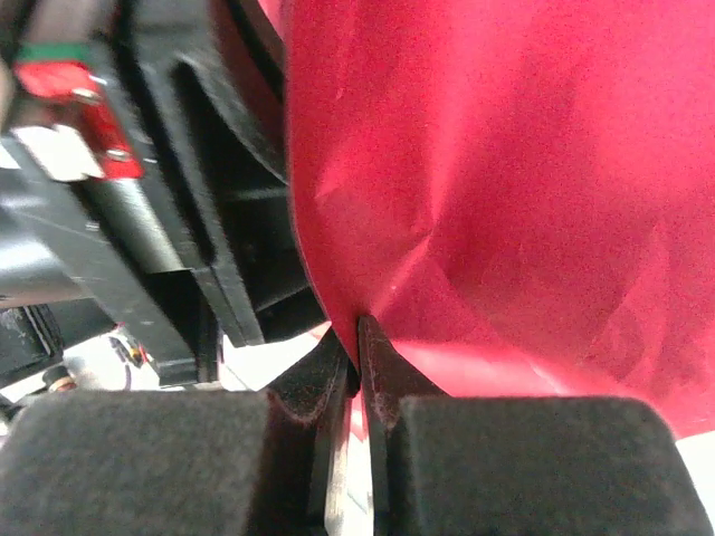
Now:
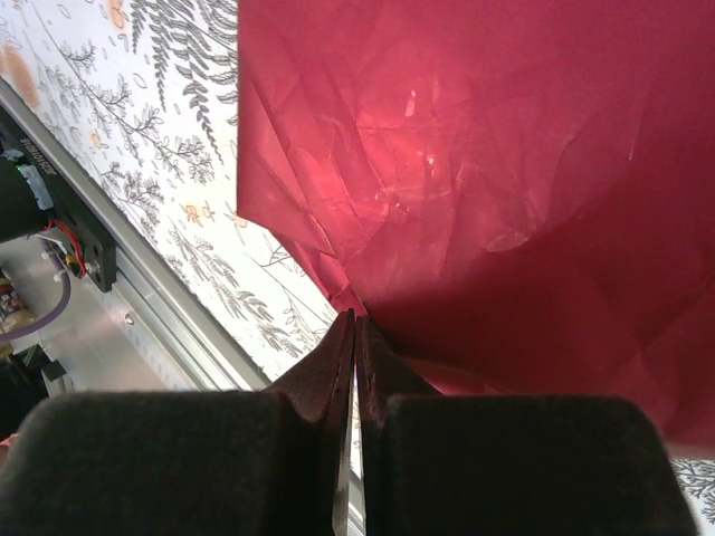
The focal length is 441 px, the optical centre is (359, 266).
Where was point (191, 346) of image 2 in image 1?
hidden
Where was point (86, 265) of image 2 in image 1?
[147, 355]
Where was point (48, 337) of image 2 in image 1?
hidden
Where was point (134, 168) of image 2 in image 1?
hidden
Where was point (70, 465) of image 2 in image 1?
on the gripper
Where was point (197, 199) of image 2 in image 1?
hidden
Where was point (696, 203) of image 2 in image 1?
[506, 273]
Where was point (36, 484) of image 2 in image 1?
on the gripper
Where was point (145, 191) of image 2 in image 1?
hidden
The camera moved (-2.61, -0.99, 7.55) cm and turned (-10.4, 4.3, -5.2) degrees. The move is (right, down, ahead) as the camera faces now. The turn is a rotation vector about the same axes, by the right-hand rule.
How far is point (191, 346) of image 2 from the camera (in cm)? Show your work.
Same point in image 1: hidden, so can't triangulate
Estimated depth ≈ 31.6 cm
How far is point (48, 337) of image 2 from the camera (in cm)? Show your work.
Same point in image 1: hidden, so can't triangulate
Estimated depth ≈ 68.1 cm
